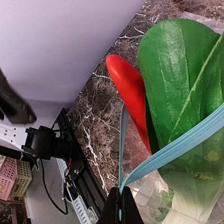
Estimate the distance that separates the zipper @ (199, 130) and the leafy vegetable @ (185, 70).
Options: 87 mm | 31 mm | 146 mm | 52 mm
31 mm
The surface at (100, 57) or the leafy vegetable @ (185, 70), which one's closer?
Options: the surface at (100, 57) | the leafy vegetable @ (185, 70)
the leafy vegetable @ (185, 70)
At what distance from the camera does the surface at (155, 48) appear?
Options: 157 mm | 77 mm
77 mm
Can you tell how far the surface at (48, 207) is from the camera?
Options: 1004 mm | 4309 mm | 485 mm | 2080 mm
485 mm
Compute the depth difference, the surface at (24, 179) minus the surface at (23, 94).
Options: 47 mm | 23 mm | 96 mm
96 mm
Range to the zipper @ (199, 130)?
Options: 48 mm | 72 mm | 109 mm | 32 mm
72 mm
